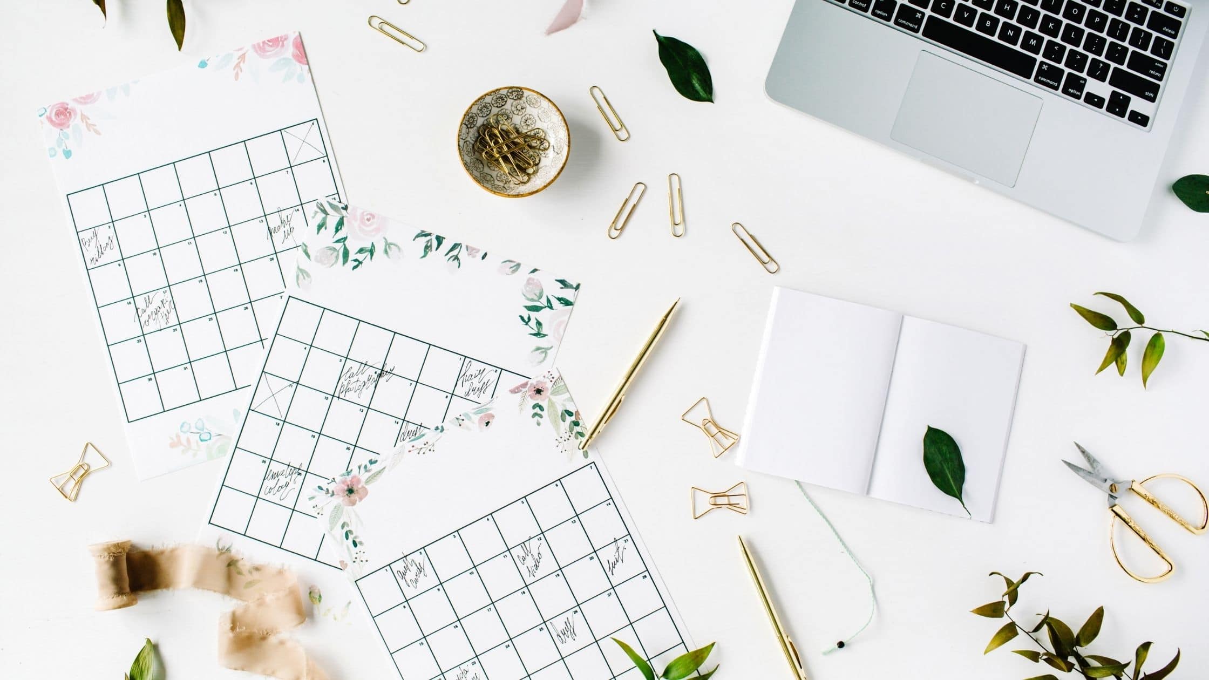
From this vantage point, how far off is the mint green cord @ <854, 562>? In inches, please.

It's 26.0 inches away.

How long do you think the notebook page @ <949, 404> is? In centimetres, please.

I make the notebook page @ <949, 404> about 14.4 centimetres.

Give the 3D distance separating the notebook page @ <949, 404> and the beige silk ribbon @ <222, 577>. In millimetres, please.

It comes to 585 millimetres.

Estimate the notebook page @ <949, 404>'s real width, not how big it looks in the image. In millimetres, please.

I'd say 99 millimetres.

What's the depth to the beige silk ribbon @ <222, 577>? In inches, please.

The beige silk ribbon @ <222, 577> sits about 25.9 inches away.

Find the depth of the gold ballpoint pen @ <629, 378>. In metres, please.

Approximately 0.653 metres.

